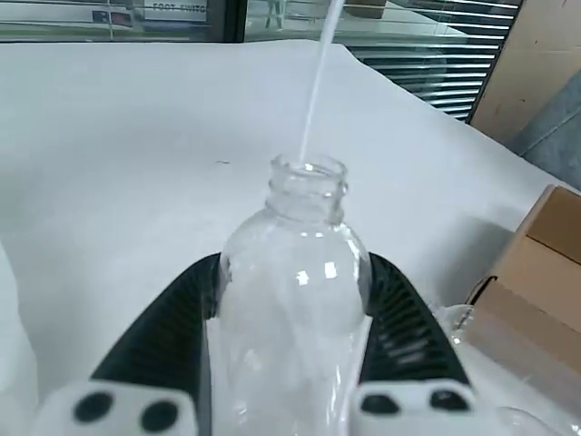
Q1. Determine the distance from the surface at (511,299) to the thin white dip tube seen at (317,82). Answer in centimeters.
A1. ~37.5 cm

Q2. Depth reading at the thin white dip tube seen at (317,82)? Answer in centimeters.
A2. ~51.9 cm

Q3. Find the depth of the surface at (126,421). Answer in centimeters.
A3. ~6.8 cm

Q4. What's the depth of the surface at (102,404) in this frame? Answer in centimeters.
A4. ~7.1 cm

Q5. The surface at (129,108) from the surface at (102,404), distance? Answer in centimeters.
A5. ~39.0 cm

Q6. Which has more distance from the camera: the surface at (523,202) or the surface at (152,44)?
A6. the surface at (152,44)

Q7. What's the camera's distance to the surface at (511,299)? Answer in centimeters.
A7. ~23.0 cm

